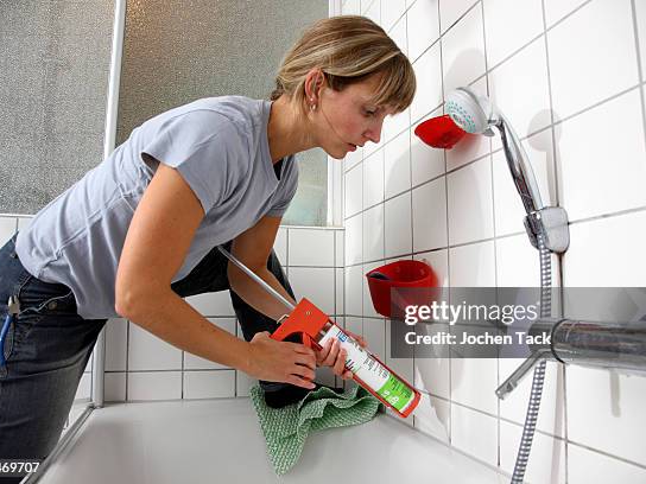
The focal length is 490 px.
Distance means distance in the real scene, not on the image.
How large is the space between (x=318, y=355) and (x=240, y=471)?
0.44 meters

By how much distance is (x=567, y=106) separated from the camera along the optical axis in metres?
0.65

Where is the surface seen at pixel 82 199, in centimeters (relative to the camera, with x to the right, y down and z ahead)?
(-41, -7, 83)

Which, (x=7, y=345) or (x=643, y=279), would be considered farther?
(x=7, y=345)

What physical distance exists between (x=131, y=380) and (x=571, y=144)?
1221mm

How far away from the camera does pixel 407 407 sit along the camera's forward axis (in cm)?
85

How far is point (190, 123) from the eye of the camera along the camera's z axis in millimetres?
709

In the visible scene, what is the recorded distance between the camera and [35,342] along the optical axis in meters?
0.86

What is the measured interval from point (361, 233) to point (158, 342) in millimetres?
643

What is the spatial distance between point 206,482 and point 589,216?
3.04 ft

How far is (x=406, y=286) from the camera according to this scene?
97 centimetres

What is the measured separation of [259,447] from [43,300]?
1.89ft

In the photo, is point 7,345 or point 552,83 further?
point 7,345

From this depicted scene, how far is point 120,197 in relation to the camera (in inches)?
30.9

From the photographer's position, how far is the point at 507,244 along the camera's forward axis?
0.76 meters

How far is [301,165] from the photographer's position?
159 centimetres

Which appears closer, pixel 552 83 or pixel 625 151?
pixel 625 151

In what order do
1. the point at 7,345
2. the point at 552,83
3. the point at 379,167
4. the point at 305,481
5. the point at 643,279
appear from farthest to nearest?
the point at 379,167
the point at 305,481
the point at 7,345
the point at 552,83
the point at 643,279

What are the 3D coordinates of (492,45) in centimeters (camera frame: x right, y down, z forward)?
(28, -33, 82)

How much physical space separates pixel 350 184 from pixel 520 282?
842 millimetres

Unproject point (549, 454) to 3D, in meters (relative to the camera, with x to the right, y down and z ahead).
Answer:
(0.31, 0.29, 0.66)

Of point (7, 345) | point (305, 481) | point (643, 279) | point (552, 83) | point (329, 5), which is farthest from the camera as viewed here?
point (329, 5)

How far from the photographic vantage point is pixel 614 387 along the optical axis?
0.57 meters
